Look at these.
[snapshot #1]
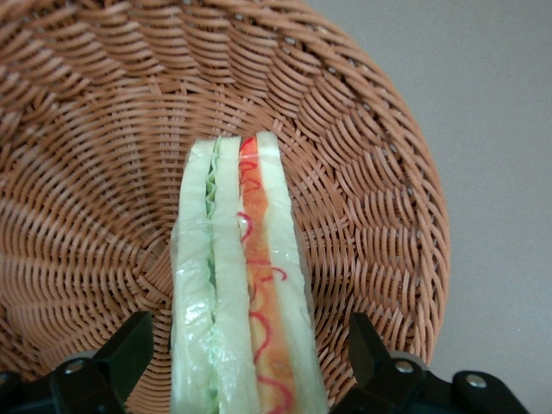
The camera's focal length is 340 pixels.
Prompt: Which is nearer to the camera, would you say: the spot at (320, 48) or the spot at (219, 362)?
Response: the spot at (219, 362)

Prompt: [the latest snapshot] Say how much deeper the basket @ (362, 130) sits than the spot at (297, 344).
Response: 5.1 cm

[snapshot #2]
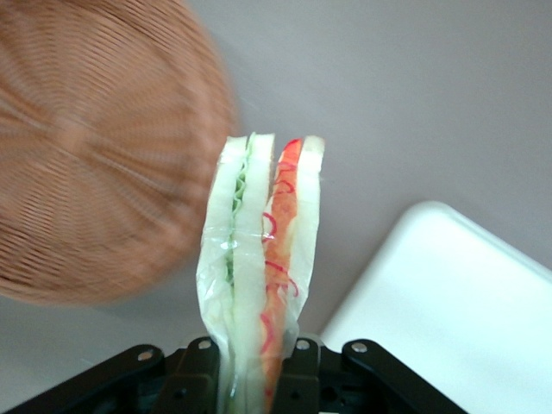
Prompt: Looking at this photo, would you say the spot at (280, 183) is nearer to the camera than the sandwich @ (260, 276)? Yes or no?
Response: no

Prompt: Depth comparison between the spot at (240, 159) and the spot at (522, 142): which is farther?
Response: the spot at (522, 142)

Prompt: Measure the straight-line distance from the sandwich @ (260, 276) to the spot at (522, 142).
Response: 32.5 cm

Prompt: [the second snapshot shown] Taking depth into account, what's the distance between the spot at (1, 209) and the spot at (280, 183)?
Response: 29.9 cm

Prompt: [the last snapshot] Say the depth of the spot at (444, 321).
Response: 35.8 cm

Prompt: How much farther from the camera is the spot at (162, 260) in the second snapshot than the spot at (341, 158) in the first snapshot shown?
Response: 10.0 cm

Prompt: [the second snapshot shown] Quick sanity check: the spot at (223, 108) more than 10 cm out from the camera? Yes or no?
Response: yes

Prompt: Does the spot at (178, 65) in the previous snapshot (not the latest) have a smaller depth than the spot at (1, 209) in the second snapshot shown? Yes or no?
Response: yes

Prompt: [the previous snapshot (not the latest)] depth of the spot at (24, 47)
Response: 15.3 cm

